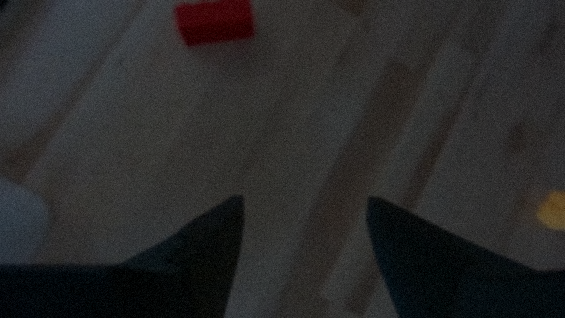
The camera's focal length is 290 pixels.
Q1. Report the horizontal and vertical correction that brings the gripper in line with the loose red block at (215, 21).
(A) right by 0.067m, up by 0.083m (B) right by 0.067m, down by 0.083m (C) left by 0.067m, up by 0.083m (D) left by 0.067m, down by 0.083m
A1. (C) left by 0.067m, up by 0.083m

